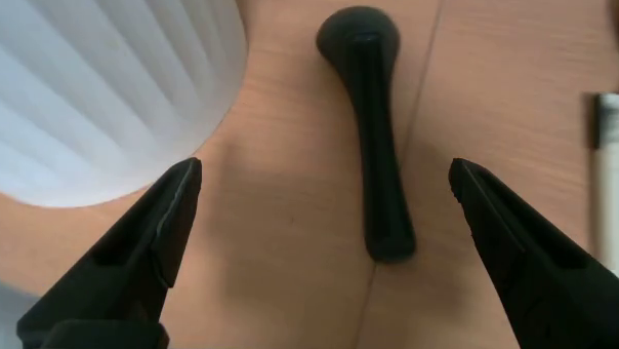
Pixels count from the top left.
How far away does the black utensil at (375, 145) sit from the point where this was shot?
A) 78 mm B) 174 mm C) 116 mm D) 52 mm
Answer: B
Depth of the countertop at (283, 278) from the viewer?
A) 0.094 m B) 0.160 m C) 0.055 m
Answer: B
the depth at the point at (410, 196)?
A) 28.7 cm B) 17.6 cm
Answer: B
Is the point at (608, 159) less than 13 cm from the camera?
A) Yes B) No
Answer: B
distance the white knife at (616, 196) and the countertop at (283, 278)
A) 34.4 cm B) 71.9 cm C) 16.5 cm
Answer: C
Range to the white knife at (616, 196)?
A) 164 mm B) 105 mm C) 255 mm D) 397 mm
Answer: A
